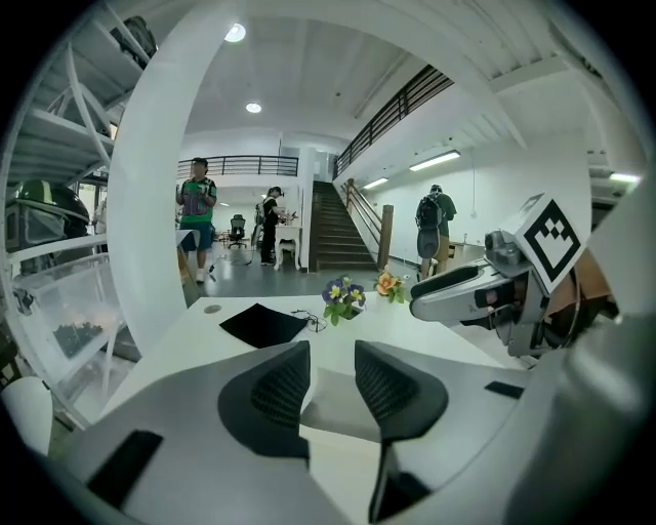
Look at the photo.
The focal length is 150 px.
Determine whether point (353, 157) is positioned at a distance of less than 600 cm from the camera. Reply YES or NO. YES
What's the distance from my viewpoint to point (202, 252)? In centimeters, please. It's about 155.8 cm away.
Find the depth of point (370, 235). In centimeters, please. 349.8 cm, roughly.
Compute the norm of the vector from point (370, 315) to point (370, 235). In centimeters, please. Estimated: 324.9 cm.
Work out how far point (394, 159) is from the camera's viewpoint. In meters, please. Close to 3.001 m.
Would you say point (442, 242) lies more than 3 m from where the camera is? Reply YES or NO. NO
